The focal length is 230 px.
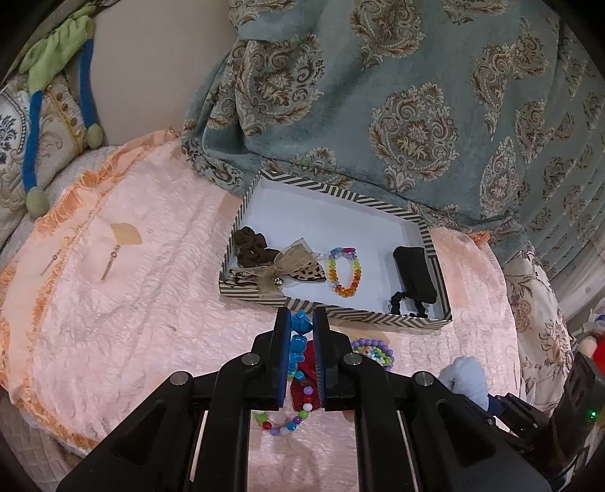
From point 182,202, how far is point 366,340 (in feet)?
1.14

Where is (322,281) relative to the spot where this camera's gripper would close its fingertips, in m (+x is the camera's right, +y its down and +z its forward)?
(0.027, 0.002, 0.184)

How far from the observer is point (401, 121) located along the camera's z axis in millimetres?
385

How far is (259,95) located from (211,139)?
12.4 cm

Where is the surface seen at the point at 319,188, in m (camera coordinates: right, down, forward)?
(0.029, -0.115, 0.400)

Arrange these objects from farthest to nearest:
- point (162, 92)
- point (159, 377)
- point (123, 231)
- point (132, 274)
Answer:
point (162, 92) > point (123, 231) > point (132, 274) > point (159, 377)

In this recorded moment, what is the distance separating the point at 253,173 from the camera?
42.4 cm

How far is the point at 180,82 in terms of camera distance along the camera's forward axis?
1.218 ft

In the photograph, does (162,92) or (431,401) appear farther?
(162,92)

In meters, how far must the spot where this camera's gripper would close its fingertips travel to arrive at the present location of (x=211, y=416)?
0.09

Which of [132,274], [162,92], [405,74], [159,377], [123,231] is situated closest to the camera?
[159,377]

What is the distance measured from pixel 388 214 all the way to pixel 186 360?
1.347ft

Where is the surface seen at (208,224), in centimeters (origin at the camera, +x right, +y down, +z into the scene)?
(-13.5, -4.3, 31.4)

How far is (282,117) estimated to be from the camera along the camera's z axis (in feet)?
1.28

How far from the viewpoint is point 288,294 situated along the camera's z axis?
0.29 meters

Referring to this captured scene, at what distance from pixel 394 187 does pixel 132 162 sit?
550 millimetres

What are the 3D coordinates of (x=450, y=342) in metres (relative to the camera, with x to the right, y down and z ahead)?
(0.238, 0.143, 0.300)

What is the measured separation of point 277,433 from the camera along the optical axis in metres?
0.18

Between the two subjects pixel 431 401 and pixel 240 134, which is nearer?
pixel 431 401

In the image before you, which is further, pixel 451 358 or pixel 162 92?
pixel 162 92

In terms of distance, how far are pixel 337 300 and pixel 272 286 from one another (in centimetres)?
9.7

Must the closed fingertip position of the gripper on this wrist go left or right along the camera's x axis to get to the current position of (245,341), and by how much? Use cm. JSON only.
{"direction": "left", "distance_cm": 6.3}

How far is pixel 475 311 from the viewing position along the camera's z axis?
35.5cm

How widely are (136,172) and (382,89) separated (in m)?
0.50

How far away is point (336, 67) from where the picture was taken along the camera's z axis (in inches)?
12.33

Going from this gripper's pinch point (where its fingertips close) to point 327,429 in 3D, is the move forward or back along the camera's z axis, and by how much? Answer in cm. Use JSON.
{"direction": "forward", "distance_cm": 6.3}

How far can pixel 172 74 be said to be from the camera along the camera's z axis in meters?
0.35
